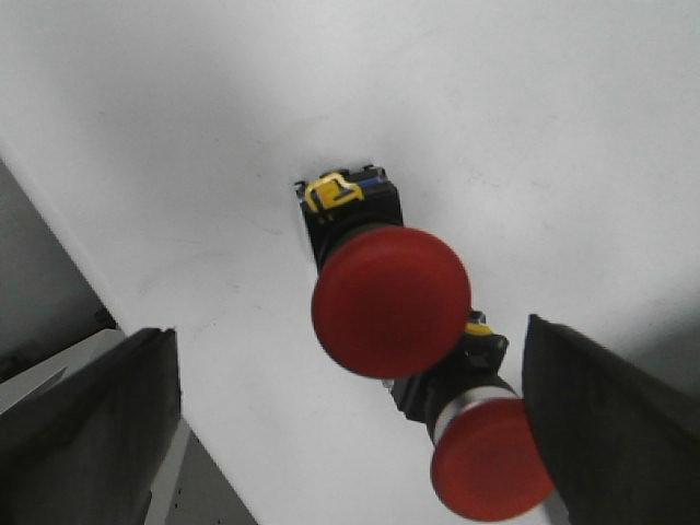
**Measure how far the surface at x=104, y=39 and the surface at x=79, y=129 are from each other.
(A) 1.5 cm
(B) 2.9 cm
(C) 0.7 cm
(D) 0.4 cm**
(B) 2.9 cm

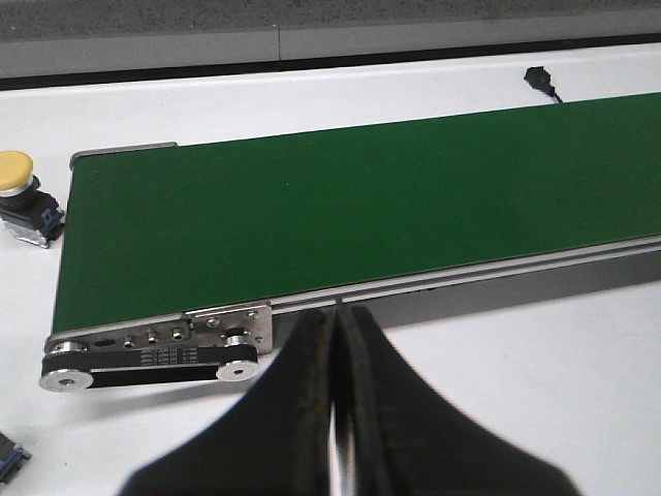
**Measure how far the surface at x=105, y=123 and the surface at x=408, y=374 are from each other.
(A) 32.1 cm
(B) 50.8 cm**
(B) 50.8 cm

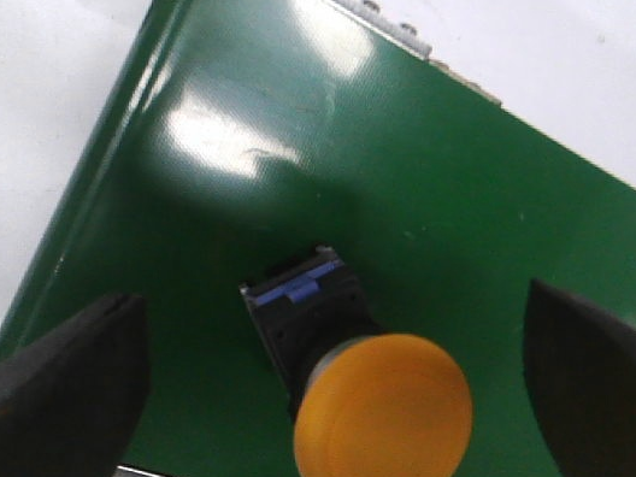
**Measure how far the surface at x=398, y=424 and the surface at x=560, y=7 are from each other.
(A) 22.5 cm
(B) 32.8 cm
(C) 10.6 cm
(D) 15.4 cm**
(A) 22.5 cm

